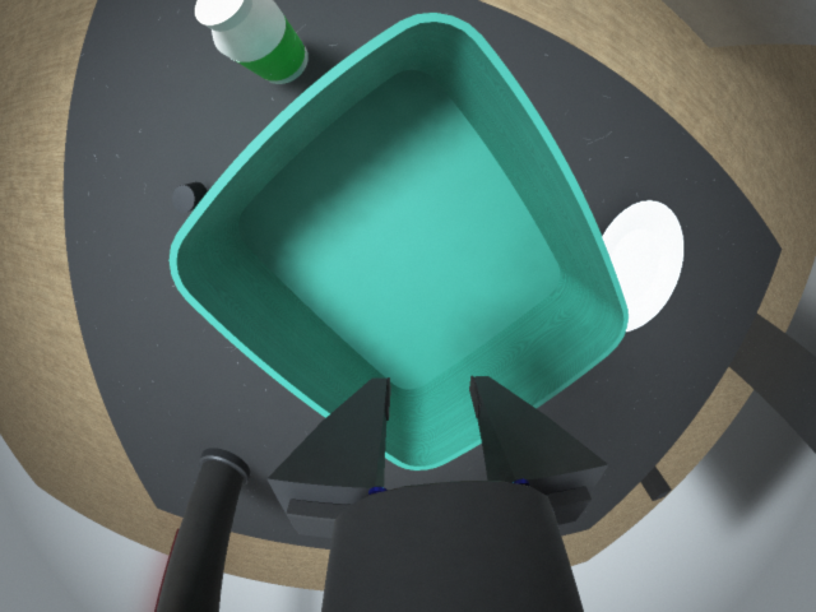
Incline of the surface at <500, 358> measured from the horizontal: 90°
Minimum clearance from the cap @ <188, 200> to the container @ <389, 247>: 3.7 centimeters
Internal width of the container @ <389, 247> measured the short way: 23.7 centimeters
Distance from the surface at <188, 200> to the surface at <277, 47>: 16.2 centimeters
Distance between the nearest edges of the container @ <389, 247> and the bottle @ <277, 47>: 5.2 centimeters
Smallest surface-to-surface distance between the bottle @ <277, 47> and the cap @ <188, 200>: 11.7 centimeters
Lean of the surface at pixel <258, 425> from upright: 90°
